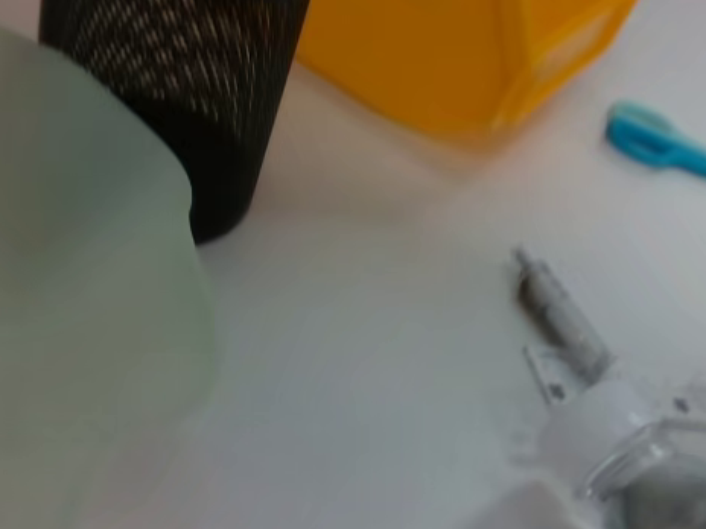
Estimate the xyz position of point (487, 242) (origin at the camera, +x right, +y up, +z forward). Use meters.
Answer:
(0.053, 0.009, 0.366)

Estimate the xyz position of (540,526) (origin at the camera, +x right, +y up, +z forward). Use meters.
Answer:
(0.055, -0.077, 0.273)

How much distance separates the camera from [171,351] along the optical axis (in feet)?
0.80

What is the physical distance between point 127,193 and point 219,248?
6.6 cm

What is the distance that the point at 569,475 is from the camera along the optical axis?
0.830 feet

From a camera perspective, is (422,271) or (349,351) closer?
(349,351)

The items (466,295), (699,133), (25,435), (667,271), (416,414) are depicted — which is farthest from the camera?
(699,133)

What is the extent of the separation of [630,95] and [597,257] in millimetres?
149

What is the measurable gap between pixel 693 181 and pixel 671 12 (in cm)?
19.0

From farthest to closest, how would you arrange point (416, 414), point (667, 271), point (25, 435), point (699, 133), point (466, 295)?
point (699, 133)
point (667, 271)
point (466, 295)
point (416, 414)
point (25, 435)

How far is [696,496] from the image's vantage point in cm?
23.4

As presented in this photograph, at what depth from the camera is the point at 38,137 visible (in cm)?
26.8

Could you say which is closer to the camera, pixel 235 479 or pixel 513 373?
pixel 235 479

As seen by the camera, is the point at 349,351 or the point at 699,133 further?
the point at 699,133

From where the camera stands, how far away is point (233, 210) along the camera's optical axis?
32.1 centimetres

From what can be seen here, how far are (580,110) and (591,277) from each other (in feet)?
0.42

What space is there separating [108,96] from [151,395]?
8.6cm

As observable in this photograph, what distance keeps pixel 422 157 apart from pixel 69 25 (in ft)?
0.56

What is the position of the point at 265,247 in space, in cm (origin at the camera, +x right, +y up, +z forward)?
(-3.1, 0.6, 32.6)

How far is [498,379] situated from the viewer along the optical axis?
0.31 meters

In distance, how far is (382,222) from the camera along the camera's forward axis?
13.98 inches

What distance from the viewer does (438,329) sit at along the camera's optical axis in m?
0.32

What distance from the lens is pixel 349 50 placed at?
39.8 cm
